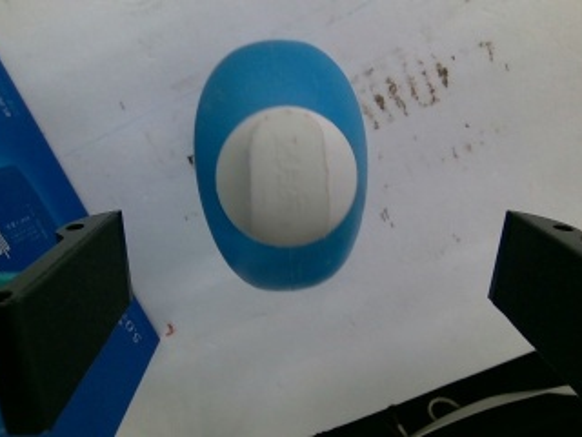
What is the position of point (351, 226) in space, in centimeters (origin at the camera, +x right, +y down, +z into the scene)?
(1.9, 0.3, 12.9)

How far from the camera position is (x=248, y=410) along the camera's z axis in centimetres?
33.3

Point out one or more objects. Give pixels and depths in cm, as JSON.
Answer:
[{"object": "cap", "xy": [286, 179], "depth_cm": 8.2}]

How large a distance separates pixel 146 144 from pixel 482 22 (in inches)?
9.37

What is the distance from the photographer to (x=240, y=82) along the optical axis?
0.107 m

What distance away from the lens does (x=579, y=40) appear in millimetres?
268

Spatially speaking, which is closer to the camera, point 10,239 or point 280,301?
point 10,239

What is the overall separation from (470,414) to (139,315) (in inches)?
14.97

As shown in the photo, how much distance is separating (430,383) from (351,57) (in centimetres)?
26.7

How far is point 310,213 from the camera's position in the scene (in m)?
0.087

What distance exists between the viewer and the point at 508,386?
0.452 metres

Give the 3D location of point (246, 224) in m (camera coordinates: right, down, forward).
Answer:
(-0.010, 0.001, 0.089)

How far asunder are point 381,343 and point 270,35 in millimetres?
245

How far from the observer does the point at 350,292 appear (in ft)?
1.012

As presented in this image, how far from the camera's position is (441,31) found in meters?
0.261

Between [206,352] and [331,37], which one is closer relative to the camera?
[331,37]

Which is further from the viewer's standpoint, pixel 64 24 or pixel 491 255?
pixel 491 255

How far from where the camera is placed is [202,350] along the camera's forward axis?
31.5 centimetres
